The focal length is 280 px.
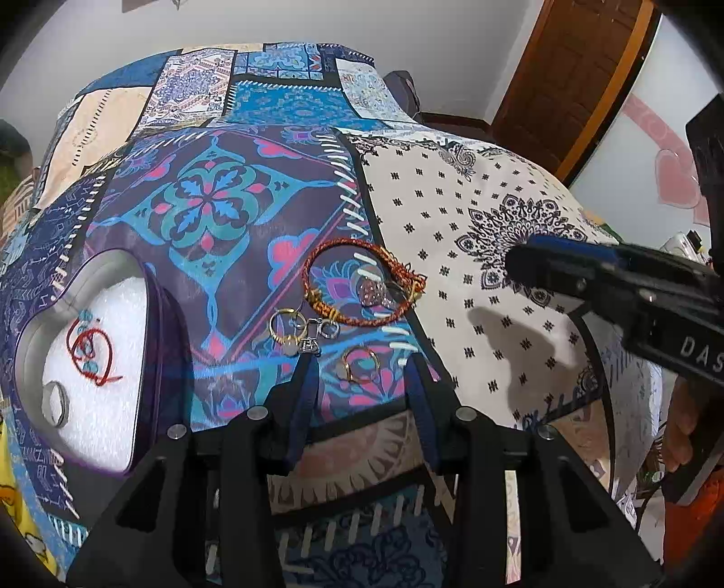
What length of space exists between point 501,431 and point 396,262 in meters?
0.12

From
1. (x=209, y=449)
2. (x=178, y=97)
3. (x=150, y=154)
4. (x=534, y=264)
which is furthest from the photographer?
(x=178, y=97)

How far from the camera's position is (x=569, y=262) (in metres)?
0.09

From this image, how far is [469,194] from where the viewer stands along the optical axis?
218 millimetres

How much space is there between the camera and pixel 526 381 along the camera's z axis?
140 millimetres

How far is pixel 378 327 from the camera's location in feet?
0.47

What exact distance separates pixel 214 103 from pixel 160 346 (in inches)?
18.48

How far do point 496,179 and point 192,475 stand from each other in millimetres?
282

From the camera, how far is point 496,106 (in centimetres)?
155.3

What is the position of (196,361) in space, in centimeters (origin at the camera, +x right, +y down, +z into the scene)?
(-7.7, 3.2, 10.8)

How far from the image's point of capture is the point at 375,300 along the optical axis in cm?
15.5

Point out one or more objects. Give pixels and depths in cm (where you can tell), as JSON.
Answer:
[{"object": "heart-shaped purple box", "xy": [90, 357]}, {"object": "silver ring", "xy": [56, 402]}, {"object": "thin ring", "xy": [359, 364]}, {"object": "wooden door", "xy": [566, 77]}, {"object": "patchwork bedspread", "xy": [452, 217], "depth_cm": 19.8}, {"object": "silver charm keyring", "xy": [309, 346]}]

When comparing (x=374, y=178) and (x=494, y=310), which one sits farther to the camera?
(x=374, y=178)

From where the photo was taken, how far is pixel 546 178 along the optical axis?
0.772ft

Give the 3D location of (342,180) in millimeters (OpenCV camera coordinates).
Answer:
(-14, -74, 175)

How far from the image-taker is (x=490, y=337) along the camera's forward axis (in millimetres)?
156

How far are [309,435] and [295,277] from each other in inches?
3.20

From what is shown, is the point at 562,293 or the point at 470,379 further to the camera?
the point at 470,379
